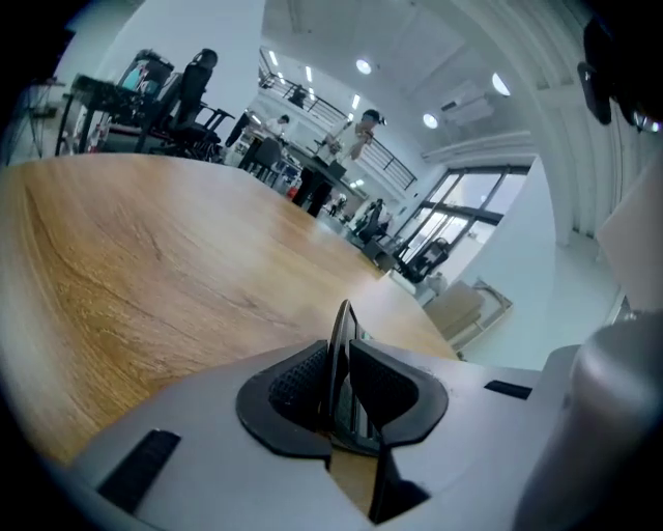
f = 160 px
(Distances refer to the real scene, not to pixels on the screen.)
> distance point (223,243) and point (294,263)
0.11 metres
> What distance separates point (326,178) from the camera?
1.26 metres
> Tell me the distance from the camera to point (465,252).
2.87 metres
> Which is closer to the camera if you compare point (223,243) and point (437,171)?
Point (223,243)
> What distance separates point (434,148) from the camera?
4.67 metres
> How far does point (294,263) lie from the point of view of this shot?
0.25 metres
